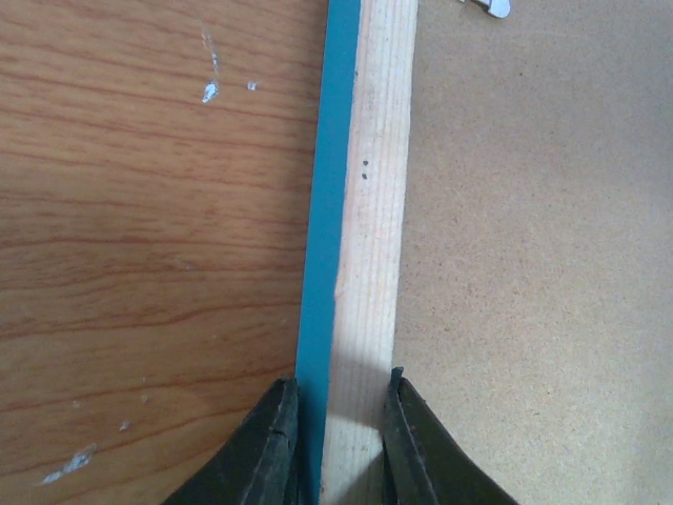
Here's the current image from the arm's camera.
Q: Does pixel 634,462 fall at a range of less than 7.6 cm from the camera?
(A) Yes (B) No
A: B
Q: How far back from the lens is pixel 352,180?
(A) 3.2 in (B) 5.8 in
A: A
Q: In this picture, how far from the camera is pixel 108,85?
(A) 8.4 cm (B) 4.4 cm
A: A
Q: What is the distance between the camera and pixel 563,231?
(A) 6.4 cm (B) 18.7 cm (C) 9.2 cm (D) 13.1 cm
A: D
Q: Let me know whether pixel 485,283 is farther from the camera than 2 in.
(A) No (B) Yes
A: B
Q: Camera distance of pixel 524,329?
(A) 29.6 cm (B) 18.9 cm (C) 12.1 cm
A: C
